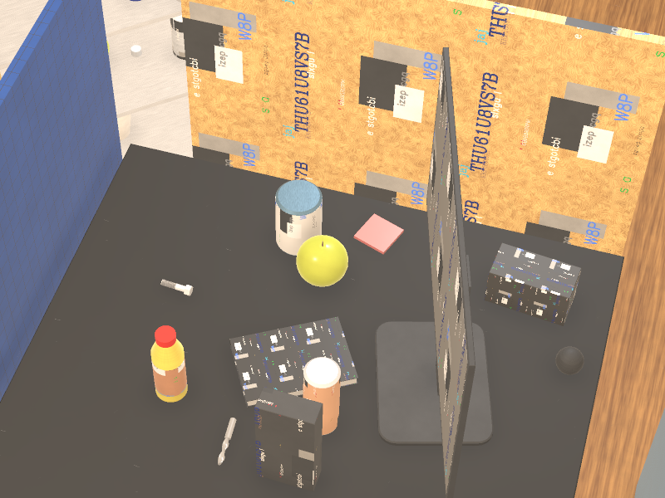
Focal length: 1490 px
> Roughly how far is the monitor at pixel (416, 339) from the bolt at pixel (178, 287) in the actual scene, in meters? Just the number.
0.38
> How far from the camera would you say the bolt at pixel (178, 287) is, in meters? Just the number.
2.35
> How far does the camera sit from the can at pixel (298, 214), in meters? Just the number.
2.32
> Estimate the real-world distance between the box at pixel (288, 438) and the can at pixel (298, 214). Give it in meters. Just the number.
0.42
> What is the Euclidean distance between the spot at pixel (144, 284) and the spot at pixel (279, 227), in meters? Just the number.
0.23
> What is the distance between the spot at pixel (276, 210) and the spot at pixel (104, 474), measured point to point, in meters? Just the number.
0.50
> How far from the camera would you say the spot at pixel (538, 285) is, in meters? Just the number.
2.29
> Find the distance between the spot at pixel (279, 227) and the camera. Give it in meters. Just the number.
2.37
